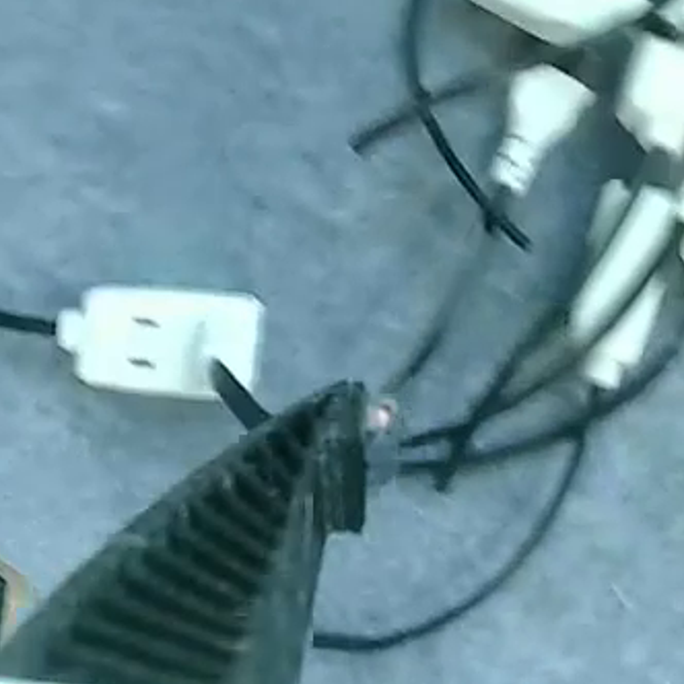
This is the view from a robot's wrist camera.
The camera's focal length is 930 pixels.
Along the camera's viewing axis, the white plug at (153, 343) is 27.1 cm out.
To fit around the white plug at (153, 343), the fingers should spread 3.0 cm.
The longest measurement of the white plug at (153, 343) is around 5.9 cm.
